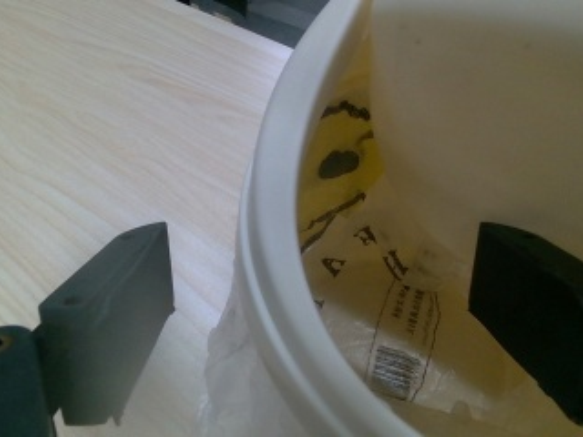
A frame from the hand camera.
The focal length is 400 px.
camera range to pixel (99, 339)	6 centimetres
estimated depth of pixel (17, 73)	34 centimetres
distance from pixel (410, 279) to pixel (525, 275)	13 centimetres
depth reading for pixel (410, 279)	21 centimetres
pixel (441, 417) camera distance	18 centimetres
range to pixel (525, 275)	8 centimetres
